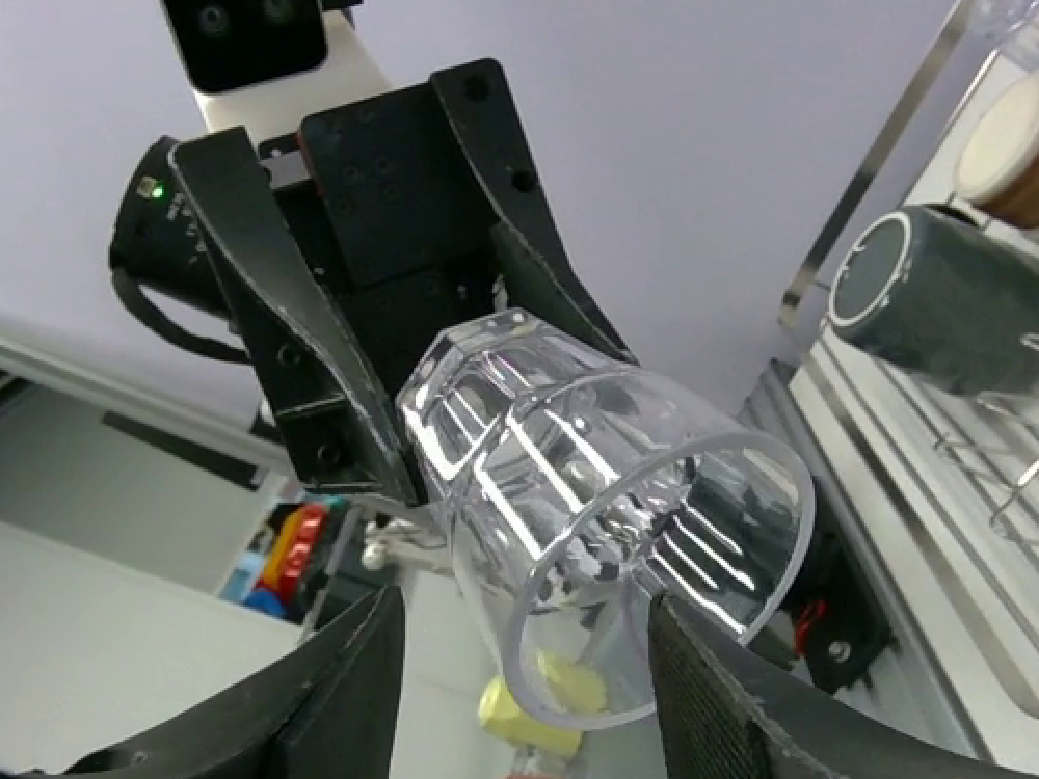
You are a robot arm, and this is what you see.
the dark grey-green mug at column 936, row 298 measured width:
10.5 centimetres
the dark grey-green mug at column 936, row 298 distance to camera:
43.5 centimetres
